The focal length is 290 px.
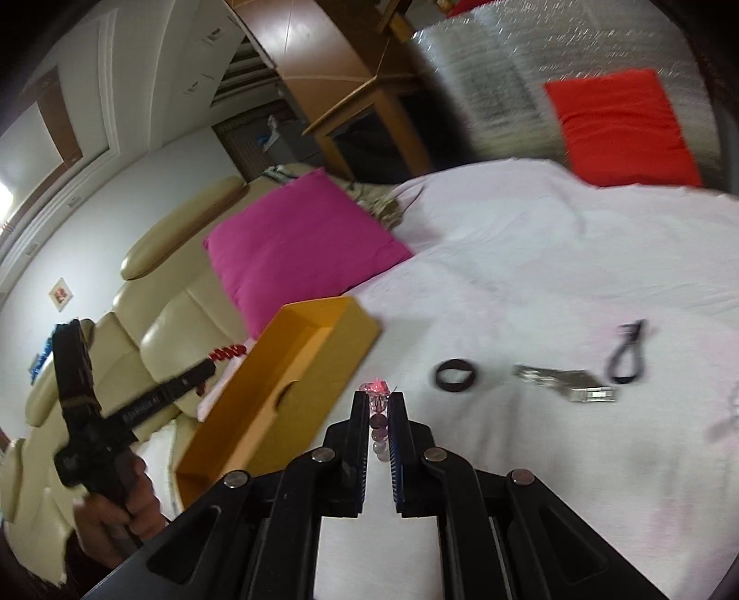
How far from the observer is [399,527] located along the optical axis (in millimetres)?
185

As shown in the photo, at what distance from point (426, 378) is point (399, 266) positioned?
0.315 metres

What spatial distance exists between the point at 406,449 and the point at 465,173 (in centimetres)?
69.1

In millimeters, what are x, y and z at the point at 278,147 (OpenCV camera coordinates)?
(-1381, -2552, 3307)

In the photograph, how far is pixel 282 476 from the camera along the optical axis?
70mm

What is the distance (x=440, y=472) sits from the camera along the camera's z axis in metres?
0.071

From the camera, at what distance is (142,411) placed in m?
0.143

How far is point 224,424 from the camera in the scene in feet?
1.325

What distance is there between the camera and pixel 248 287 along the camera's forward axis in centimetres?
53.8

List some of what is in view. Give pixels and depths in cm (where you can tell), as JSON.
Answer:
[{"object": "white cloth", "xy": [531, 277], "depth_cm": 32.4}, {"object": "black ring", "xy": [455, 376]}, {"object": "silver watch", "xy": [566, 386], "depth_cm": 19.9}, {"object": "pink crystal bracelet", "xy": [377, 393]}, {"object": "orange box", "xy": [296, 369]}]

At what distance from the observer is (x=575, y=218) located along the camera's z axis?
1.172 feet

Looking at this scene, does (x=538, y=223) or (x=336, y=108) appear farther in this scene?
(x=336, y=108)

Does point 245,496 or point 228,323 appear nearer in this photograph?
point 245,496

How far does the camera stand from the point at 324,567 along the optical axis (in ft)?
0.591

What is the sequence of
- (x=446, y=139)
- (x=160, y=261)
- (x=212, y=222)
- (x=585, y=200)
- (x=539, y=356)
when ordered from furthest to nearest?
(x=446, y=139)
(x=212, y=222)
(x=160, y=261)
(x=585, y=200)
(x=539, y=356)

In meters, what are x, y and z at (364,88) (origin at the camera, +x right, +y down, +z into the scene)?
(-0.035, -0.759, 0.675)

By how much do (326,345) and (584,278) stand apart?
32.1 cm

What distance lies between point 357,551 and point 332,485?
0.179 m
